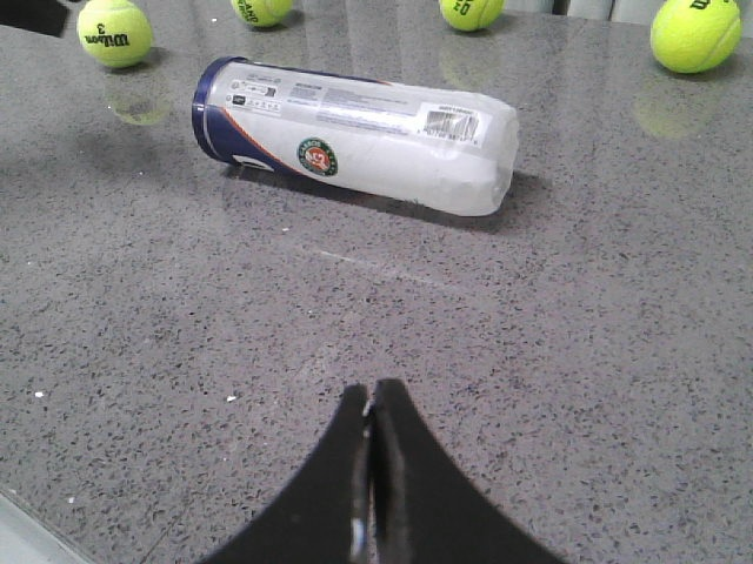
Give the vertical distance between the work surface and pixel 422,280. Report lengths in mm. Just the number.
0
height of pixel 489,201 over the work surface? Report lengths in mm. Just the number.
26
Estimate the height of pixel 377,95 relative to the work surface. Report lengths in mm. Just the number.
70
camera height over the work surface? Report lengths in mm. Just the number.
236
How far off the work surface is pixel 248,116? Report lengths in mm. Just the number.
54
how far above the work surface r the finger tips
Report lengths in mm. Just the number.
134
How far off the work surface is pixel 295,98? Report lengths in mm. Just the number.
65
